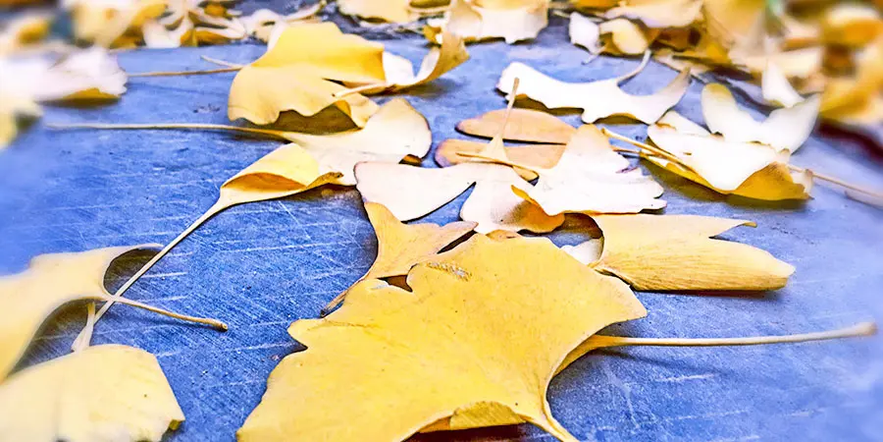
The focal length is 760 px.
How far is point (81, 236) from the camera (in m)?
0.165
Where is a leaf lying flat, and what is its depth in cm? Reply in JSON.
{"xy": [679, 253], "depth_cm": 15.4}
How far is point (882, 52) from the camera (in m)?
0.092
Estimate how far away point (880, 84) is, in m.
0.090
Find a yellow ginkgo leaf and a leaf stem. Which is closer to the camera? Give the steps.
Yellow ginkgo leaf: at (304, 166), depth ≈ 18.5 cm
Leaf stem: at (733, 342), depth ≈ 14.0 cm
Depths: 14.0 < 18.5
Answer: leaf stem
